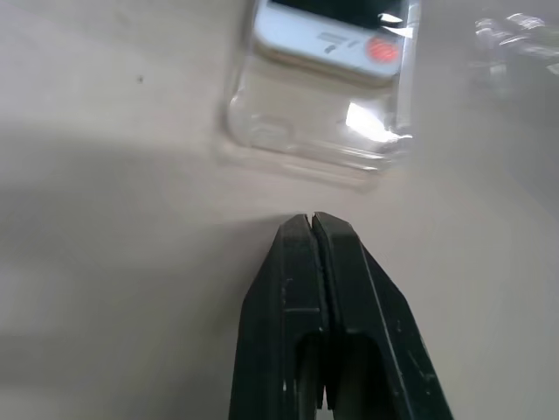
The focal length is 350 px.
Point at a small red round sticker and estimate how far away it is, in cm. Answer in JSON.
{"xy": [383, 52], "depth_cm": 12.2}
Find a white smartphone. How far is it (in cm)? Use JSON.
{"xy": [348, 35], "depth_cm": 12.0}
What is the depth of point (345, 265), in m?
0.068
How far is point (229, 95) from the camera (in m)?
0.111
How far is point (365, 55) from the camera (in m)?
0.120
